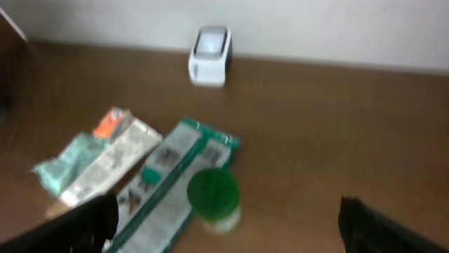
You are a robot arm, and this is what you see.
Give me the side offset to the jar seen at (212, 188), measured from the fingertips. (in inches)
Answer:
left: 0.5 inches
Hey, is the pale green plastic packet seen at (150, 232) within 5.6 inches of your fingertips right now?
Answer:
no
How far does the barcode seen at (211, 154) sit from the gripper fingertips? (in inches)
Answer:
12.3 inches
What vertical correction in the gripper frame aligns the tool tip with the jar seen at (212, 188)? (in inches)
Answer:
down: 4.8 inches
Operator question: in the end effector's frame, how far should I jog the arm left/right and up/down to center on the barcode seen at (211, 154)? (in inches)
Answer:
left: 0.8 inches, down: 5.6 inches
